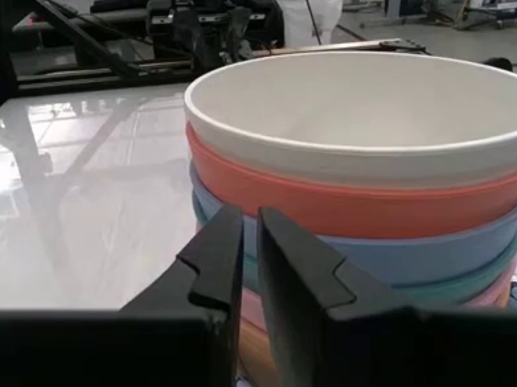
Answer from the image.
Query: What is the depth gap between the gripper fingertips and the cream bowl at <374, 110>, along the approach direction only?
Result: 5.9 in from the fingertips.
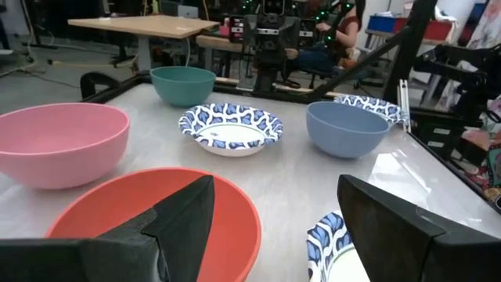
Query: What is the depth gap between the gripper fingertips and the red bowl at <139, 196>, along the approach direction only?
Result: 4.4 in from the fingertips.
